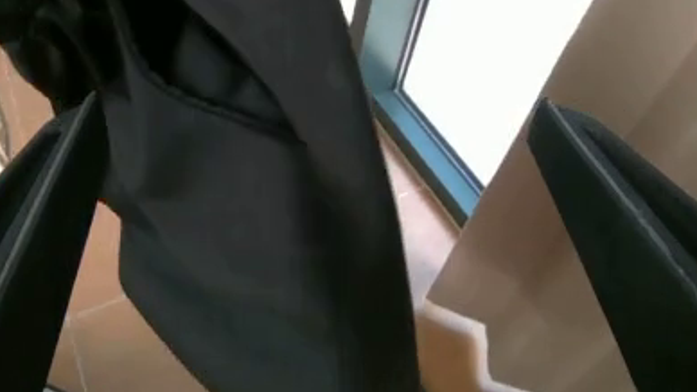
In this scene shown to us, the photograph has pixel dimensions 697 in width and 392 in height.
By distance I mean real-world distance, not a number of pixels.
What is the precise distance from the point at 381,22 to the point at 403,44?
11.2 centimetres

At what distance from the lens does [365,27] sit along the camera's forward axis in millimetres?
1484

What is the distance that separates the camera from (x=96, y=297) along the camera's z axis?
1270 millimetres

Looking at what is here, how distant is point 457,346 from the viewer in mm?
1372

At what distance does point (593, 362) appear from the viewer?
3.661 feet

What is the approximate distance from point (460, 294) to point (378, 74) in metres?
0.649

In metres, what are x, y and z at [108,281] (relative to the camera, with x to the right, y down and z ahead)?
(-0.559, 0.201, 1.297)

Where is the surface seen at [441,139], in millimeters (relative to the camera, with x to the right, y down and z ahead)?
(246, -156, 1621)

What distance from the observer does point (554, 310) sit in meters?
1.131

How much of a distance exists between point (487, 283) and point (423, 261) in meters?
0.220

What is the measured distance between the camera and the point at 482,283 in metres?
1.283

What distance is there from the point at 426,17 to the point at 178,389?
1.082 meters

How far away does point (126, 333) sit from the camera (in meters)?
1.238

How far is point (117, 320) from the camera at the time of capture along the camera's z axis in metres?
1.248

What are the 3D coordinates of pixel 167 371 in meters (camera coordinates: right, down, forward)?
(-0.385, 0.372, 1.209)

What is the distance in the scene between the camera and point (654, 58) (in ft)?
2.599
